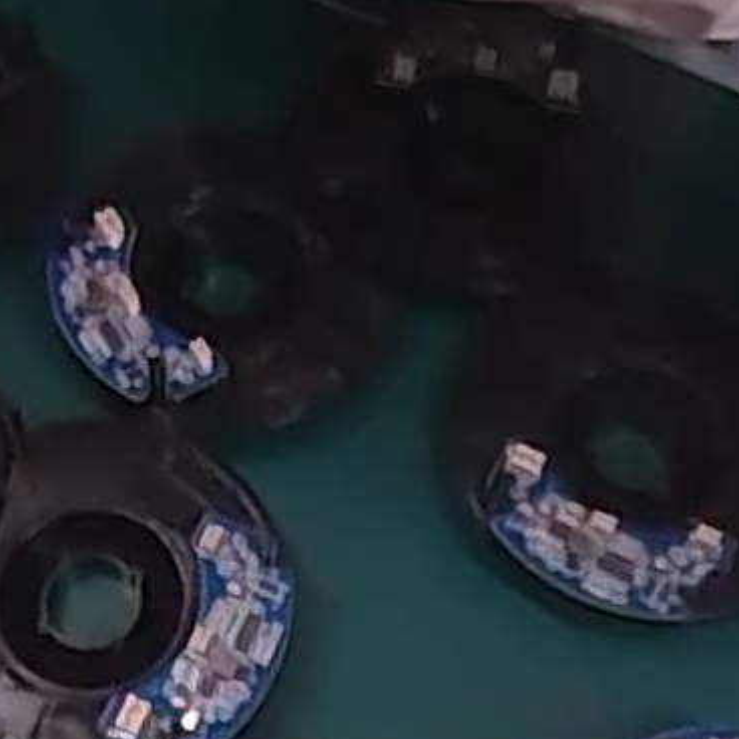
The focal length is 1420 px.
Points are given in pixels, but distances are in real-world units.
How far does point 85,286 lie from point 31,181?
58mm

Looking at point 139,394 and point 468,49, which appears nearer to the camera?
point 139,394

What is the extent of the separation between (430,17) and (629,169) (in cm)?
8.1

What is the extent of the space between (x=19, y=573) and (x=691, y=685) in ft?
0.635

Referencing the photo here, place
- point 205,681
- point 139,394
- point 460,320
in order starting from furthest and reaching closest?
point 460,320 > point 139,394 > point 205,681

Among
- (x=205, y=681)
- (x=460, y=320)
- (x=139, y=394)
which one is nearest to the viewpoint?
(x=205, y=681)

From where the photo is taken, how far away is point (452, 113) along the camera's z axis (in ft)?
1.485

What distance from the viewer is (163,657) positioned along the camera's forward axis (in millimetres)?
357

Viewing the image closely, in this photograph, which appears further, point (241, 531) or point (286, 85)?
point (286, 85)

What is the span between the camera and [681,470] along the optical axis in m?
0.403

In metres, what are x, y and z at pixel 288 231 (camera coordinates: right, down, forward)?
(-0.025, -0.042, 0.431)

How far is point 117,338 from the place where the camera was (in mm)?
396

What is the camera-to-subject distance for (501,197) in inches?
17.80

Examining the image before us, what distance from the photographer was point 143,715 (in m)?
0.343

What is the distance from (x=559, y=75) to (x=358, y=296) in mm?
98

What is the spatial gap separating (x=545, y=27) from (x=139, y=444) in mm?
188

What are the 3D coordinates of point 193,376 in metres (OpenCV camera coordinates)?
(-0.049, 0.002, 0.394)

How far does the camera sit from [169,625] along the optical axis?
36.5cm

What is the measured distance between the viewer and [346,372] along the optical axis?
0.425 meters

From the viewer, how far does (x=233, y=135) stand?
0.454m

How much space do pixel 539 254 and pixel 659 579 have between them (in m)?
0.116

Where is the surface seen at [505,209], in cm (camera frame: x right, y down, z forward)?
(4.2, -5.0, 45.1)

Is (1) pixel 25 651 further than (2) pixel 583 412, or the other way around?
(2) pixel 583 412
